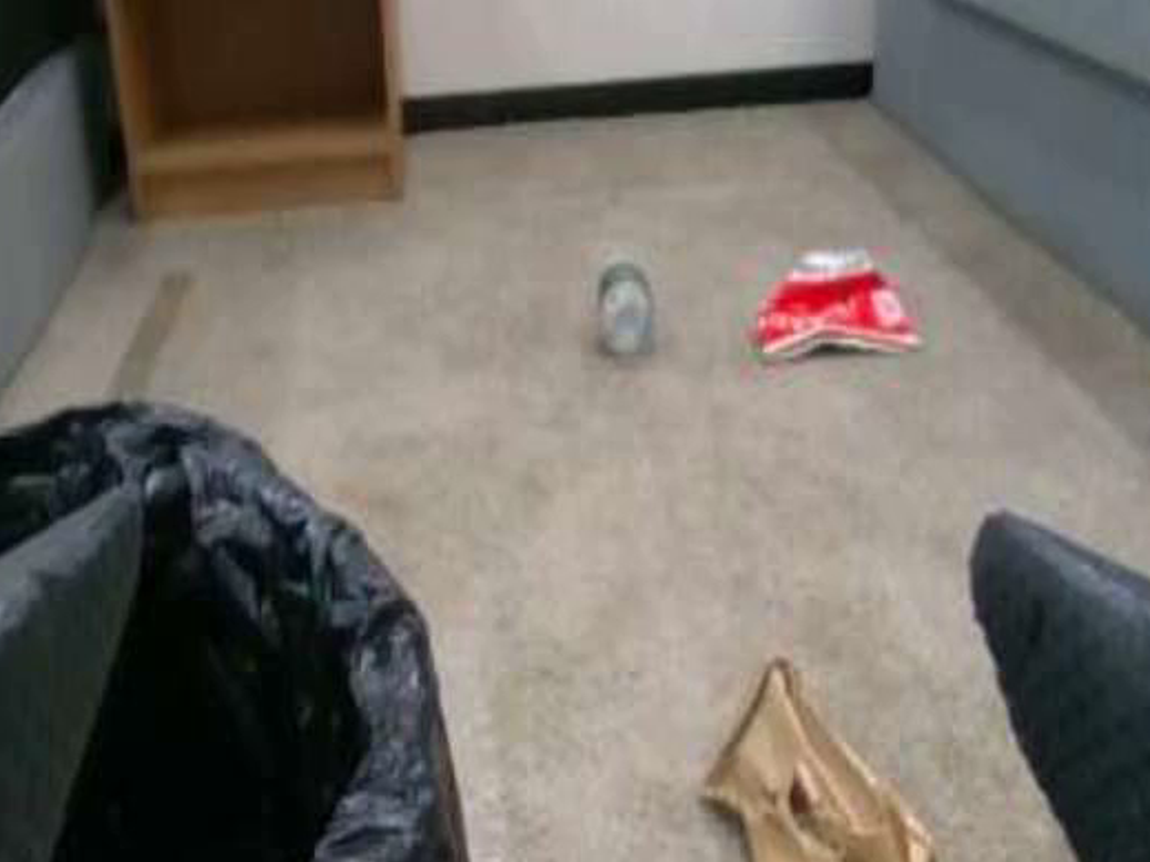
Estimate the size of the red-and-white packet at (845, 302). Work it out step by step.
Real size ~ 15.1 cm
Edge pixels: (760, 309), (900, 299)
Size in the image = sqrt((900 - 760)**2 + (309 - 299)**2) = 140 px
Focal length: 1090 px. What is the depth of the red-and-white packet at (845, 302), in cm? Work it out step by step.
Distance = focal length * real size / size in the image = 1090 * 15.1 / 140 = 117.6 cm
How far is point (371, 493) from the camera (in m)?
0.987
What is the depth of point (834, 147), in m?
1.711
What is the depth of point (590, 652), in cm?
80.2
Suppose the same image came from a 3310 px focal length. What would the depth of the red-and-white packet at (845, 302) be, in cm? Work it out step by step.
Distance = focal length * real size / size in the image = 3310 * 15.1 / 140 = 357.0 cm
